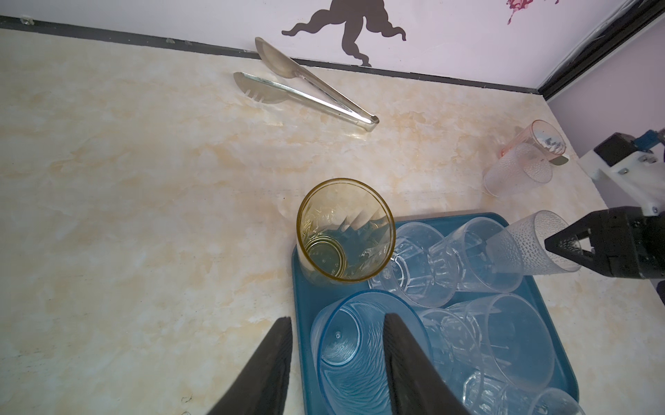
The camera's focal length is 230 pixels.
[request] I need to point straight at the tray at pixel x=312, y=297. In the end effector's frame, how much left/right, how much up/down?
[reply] 28 mm to the left / 144 mm down
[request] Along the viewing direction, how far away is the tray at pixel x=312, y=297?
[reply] 288 mm
